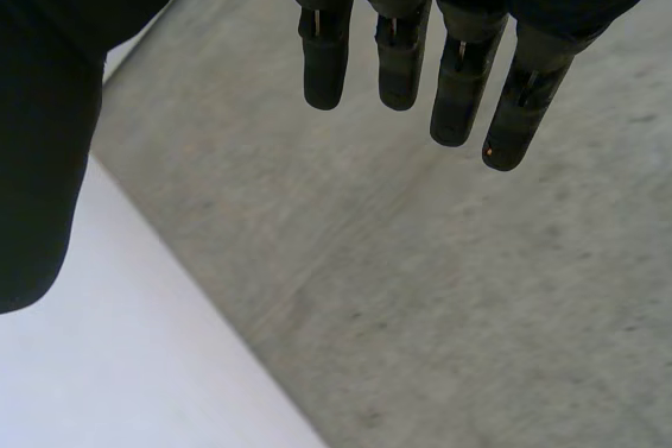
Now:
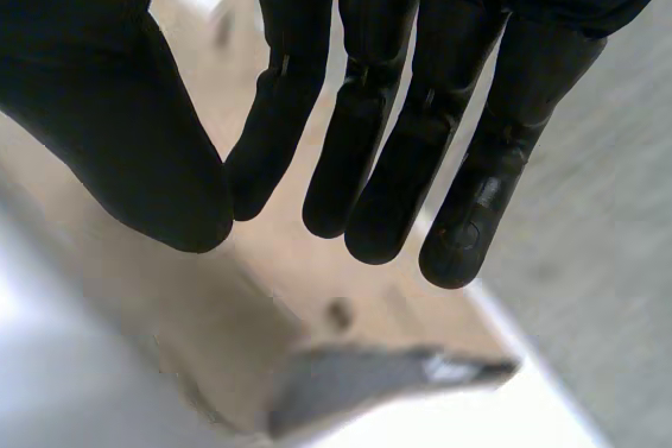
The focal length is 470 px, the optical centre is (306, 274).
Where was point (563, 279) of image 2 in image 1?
[389, 421]
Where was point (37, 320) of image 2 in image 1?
out of view
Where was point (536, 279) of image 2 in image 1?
[366, 423]
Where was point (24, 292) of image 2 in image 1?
out of view
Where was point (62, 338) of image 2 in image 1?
out of view
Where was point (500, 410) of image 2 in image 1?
out of view
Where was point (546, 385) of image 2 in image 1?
out of view
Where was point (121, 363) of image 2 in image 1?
out of view
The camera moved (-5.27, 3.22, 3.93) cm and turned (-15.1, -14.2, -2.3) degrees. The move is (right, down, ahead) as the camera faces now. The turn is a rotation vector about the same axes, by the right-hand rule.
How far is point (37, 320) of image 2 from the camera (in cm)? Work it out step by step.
Match in image 1: out of view, so can't triangulate
Estimated depth ≈ 16.8 cm
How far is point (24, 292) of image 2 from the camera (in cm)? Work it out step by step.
Match in image 1: out of view, so can't triangulate
Estimated depth ≈ 17.2 cm
